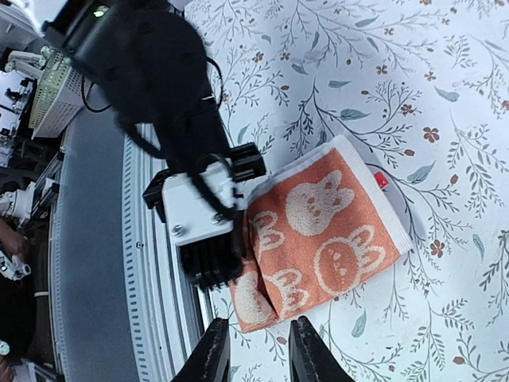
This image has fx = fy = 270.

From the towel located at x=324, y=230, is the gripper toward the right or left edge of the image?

left

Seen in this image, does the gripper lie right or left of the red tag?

left

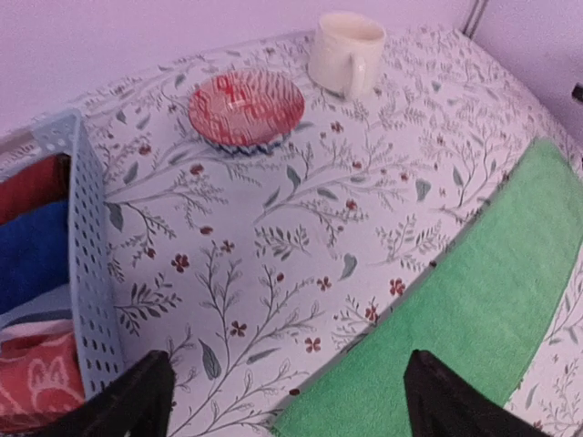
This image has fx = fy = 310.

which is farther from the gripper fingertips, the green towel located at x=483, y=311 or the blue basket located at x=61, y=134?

the blue basket

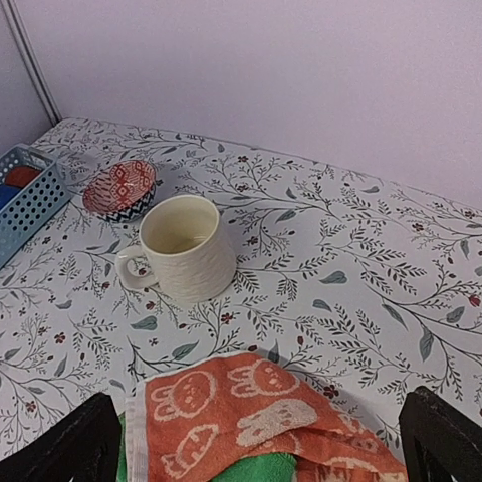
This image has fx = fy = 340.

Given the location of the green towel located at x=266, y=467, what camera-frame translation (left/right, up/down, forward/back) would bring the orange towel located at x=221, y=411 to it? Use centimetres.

right 3.7cm; down 2.5cm; back 4.6cm

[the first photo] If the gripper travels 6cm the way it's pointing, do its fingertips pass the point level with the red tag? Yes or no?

no

